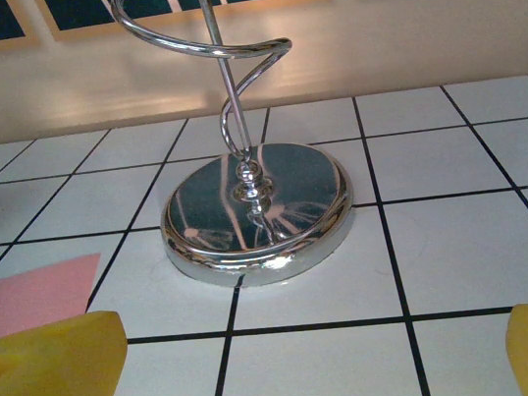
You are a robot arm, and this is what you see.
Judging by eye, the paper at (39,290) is 27.0 cm from the camera.
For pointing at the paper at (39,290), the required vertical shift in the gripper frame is down.
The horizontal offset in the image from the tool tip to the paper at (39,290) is 18.8 cm left.
